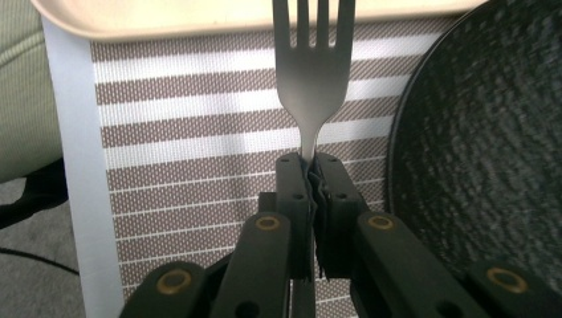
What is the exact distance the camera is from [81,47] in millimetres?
148

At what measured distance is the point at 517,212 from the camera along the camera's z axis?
168mm

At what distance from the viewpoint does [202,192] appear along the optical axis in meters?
0.16

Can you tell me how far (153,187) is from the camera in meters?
0.15

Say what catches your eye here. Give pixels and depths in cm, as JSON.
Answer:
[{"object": "fork", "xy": [312, 80], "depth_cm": 9.3}, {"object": "black plate", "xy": [492, 147], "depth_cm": 16.5}]

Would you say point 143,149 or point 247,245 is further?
point 143,149

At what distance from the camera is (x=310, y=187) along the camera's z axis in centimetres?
8.9

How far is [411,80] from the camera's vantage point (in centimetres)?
14.5

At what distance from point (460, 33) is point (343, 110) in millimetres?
70

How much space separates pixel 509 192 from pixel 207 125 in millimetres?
178

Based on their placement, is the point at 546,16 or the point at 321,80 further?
the point at 546,16

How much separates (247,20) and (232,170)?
8.0 cm

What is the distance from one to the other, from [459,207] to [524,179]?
0.151ft

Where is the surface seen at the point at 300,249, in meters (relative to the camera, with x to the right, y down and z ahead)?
(0.005, 0.024, 0.076)

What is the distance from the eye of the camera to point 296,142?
0.532ft

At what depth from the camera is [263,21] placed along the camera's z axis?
0.501 ft

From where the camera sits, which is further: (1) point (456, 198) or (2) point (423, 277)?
(1) point (456, 198)

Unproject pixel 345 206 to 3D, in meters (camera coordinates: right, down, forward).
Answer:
(0.017, 0.013, 0.076)
